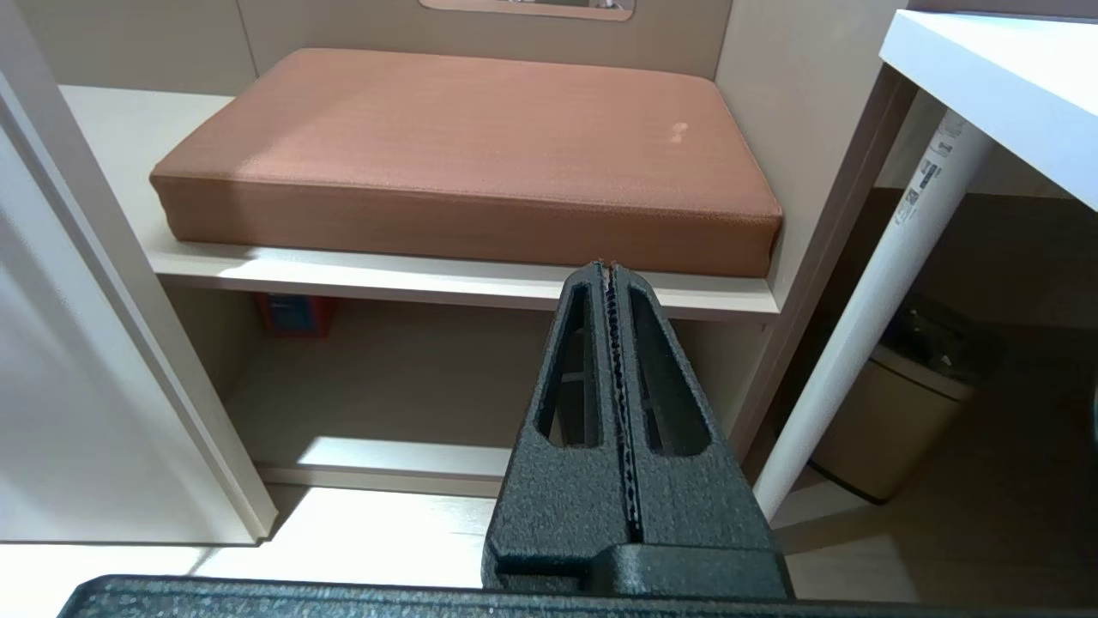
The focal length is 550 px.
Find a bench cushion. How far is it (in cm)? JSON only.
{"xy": [383, 153], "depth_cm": 62.4}
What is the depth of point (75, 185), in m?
0.443
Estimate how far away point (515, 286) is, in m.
0.611
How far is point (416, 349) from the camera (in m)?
1.010
